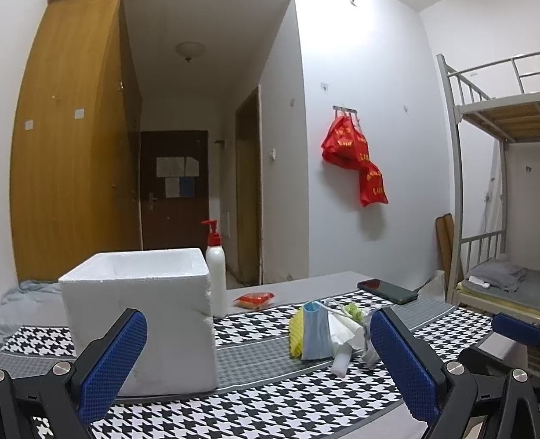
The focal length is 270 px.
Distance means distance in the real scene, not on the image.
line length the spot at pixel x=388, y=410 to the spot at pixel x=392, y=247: 184.9 centimetres
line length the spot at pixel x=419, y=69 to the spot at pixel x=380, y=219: 156.5 centimetres
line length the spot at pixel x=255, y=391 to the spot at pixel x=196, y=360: 8.8 centimetres
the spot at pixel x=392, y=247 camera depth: 190.5 centimetres
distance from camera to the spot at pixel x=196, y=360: 28.0 centimetres
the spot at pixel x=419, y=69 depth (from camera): 199.1 centimetres
